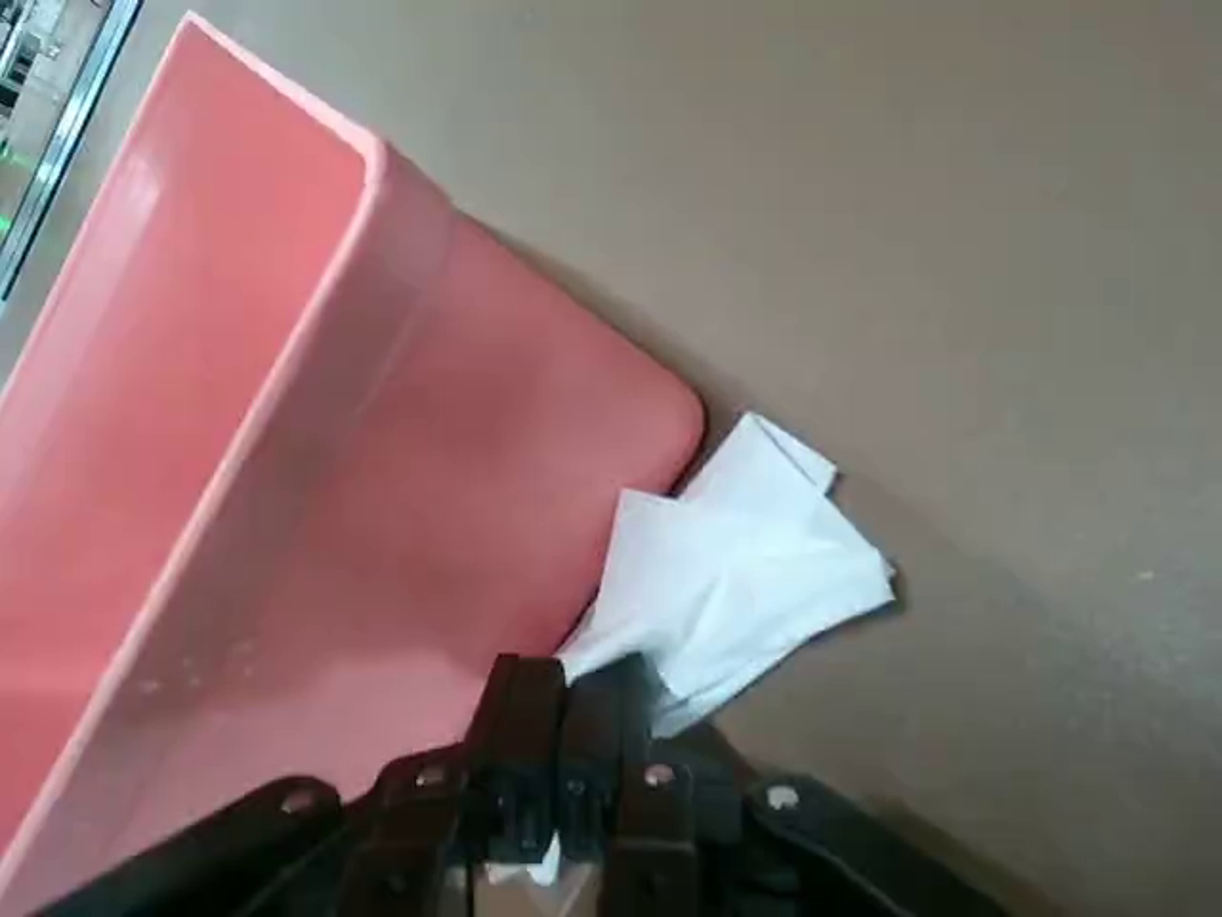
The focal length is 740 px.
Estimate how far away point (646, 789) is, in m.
0.099
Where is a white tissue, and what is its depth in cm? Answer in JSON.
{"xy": [722, 574], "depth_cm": 17.0}
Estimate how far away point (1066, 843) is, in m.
0.115
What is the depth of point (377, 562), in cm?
13.9
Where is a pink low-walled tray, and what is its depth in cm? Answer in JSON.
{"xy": [319, 449], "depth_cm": 11.9}
